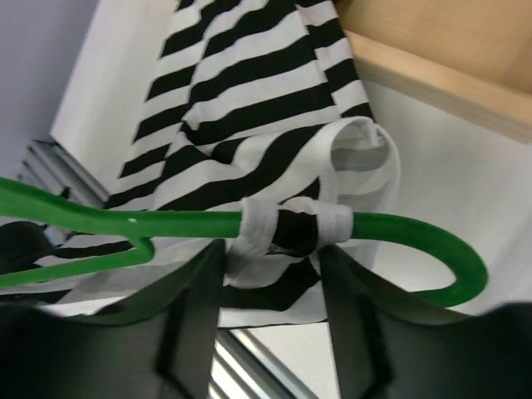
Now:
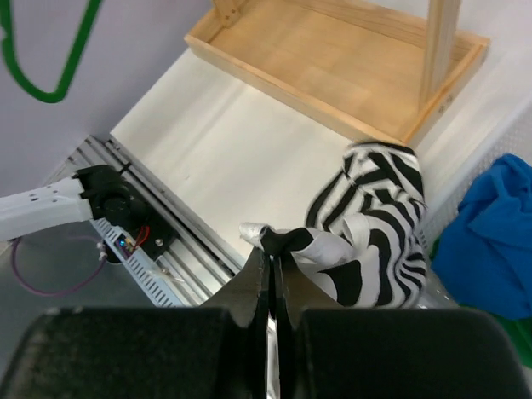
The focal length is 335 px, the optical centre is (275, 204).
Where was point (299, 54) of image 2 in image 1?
out of view
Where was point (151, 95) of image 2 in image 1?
[83, 65]
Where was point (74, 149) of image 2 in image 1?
[19, 162]
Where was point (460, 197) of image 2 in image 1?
out of view
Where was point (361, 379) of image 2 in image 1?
on the gripper
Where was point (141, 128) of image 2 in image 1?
[83, 122]
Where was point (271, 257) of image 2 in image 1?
on the gripper
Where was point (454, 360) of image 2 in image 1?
on the gripper
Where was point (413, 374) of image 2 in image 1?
on the gripper
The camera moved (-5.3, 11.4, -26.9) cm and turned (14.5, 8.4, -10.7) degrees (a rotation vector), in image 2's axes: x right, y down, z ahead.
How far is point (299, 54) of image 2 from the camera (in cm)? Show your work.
In image 1: out of view, so can't triangulate
Depth ≈ 68.7 cm
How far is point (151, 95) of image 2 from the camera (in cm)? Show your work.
In image 1: (83, 65)
Lens distortion: small
Corrected for the turn = (83, 65) rotated by (-14.5, -8.4, 10.7) degrees = (55, 111)
Disparity in x = 55 - 151 = -96 px
Pixels from centre = 55 - 275 = -220 px
Depth = (focal length · move right - pixels from centre · move ahead) / disparity = (335 · (-5.3) - (-220) · (-26.9)) / (-96) = (-1775.5 - 5918) / (-96) = -7693.5 / (-96) = 80.1 cm
